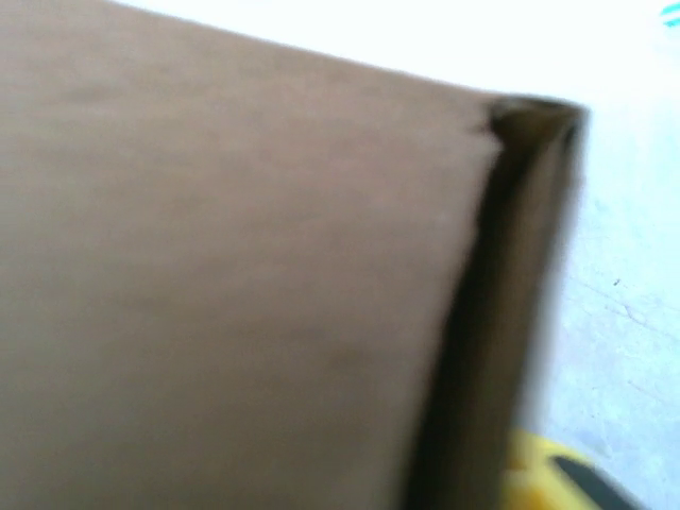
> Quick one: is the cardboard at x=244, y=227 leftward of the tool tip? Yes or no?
yes
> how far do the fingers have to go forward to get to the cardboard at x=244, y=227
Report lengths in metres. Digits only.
0.119
